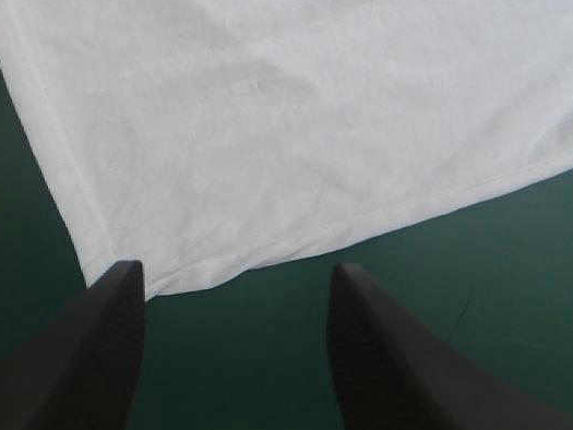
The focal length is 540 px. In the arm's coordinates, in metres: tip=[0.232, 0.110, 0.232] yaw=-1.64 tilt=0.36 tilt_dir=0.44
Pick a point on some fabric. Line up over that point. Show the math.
Fabric: at (245, 96)
Spot straight below the gripper: (285, 211)
Offset right in the picture ≈ -0.020 m
Offset up in the picture ≈ 0.055 m
Picture right, in the arm's axes = (cos(yaw), sin(yaw)) = (cos(-1.64), sin(-1.64)) = (-0.069, -0.998)
Picture up, in the arm's axes = (-sin(yaw), cos(yaw)) = (0.998, -0.069)
Move = offset right × picture right + offset up × picture up = -0.020 × (-0.069, -0.998) + 0.055 × (0.998, -0.069) = (0.056, 0.016) m
New position = tip + move = (0.232, 0.110) + (0.056, 0.016) = (0.288, 0.126) m
Length of the move = √(0.056² + 0.016²) = 0.058 m
Lined up to begin with (within 0.02 m)? 0.058 ≥ 0.02, so no
